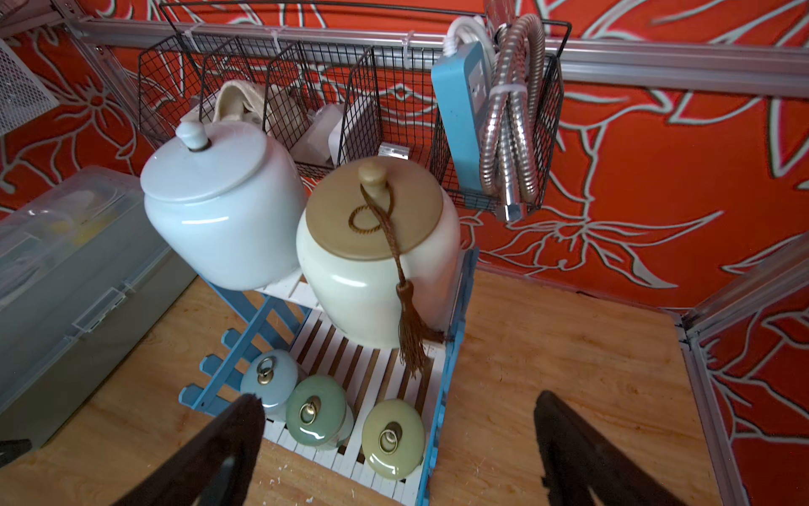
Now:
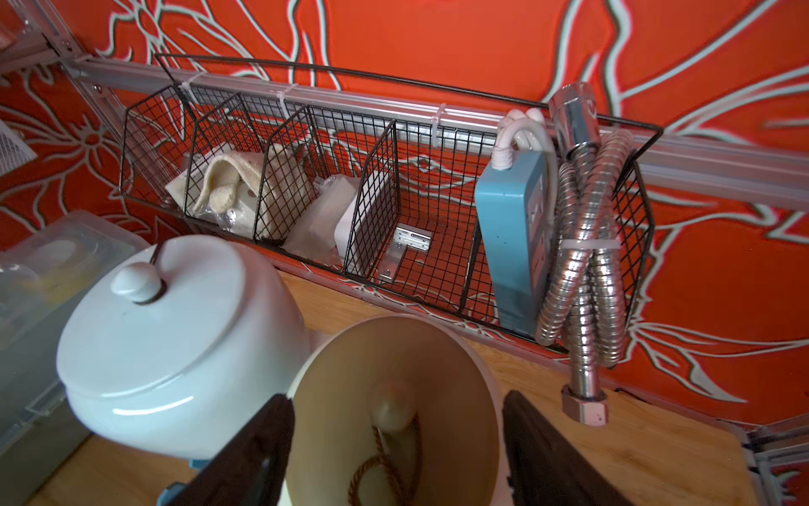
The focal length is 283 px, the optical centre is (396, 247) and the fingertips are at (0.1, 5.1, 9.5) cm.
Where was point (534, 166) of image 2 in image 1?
[472, 49]
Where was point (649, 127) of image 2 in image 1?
[563, 24]
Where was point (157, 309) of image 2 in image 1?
[206, 154]
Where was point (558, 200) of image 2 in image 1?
[491, 75]
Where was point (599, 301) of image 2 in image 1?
[516, 135]
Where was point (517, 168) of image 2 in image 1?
[460, 52]
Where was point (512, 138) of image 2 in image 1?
[456, 30]
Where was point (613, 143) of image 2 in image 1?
[521, 19]
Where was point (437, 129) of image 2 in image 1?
[408, 51]
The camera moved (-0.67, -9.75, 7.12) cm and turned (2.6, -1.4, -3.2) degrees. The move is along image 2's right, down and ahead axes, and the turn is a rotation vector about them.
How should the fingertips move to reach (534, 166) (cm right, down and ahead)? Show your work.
In image 1: (472, 49)
Lens distortion: small, but non-square pixels can throw off triangulation
Depth ~ 18.0 cm
Right of the camera ~ 8.8 cm
Down from the camera ~ -4.8 cm
Offset = (right, down, depth) - fingertips = (8.8, -4.8, 18.0) - (0.1, 5.1, 9.5) = (8.7, -9.9, 8.5) cm
Between the fingers? no
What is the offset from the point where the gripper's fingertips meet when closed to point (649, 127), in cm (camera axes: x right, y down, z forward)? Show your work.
In image 1: (563, 24)
Lens distortion: small, but non-square pixels can throw off triangulation
Depth ~ 21.5 cm
Right of the camera ~ 19.3 cm
Down from the camera ~ -8.5 cm
Offset = (right, down, depth) - fingertips = (19.3, -8.5, 21.5) - (0.1, 5.1, 9.5) = (19.2, -13.6, 12.0) cm
Between the fingers? no
